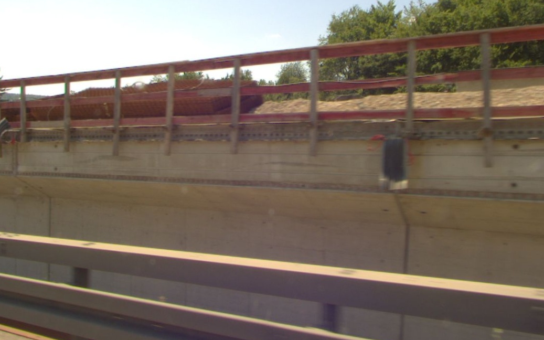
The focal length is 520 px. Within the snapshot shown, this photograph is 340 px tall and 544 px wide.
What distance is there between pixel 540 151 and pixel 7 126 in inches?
460

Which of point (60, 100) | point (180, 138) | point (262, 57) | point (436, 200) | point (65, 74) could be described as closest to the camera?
point (436, 200)

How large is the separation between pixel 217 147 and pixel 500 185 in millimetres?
5098

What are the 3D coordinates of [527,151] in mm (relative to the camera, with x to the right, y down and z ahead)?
(3691, -251, 7585)

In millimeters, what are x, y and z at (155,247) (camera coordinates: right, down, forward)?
(-2869, 1826, 12508)

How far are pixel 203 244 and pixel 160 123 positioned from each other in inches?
114

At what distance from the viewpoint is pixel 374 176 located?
865cm

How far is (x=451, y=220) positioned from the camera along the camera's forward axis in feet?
28.8

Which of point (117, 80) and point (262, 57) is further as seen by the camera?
point (117, 80)

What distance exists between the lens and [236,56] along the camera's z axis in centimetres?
970

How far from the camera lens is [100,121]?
38.1 feet

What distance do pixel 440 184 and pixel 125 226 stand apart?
26.5ft

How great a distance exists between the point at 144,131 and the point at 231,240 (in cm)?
298

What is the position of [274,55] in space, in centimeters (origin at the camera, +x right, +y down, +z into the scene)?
(4, -201, 941)

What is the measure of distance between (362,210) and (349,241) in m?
0.97

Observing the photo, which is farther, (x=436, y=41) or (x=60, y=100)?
(x=60, y=100)

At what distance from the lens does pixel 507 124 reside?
768 centimetres

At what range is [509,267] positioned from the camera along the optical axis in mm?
8761

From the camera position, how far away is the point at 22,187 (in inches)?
560

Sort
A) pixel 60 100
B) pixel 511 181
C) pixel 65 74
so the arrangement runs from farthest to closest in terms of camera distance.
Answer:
1. pixel 60 100
2. pixel 65 74
3. pixel 511 181

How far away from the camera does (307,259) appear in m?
10.5

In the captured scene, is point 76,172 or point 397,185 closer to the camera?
point 397,185

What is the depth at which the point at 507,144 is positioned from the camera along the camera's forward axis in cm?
770
